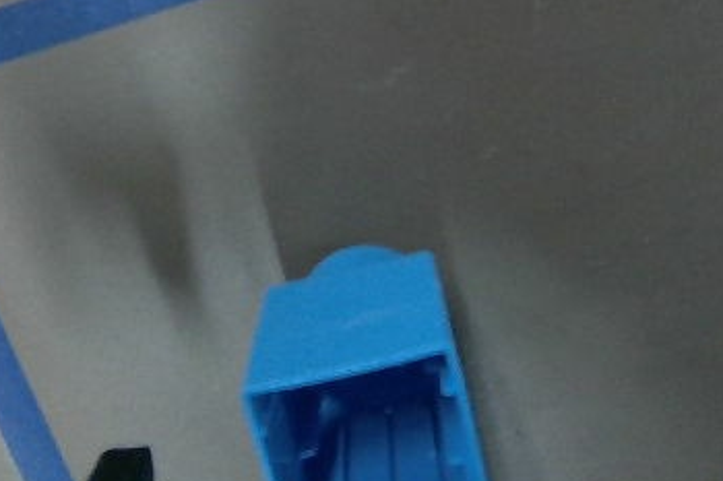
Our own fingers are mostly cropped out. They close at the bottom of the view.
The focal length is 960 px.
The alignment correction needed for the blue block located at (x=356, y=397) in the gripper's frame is 1.6 cm to the left and 0.4 cm up.
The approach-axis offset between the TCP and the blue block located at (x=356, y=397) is 1.7 cm.
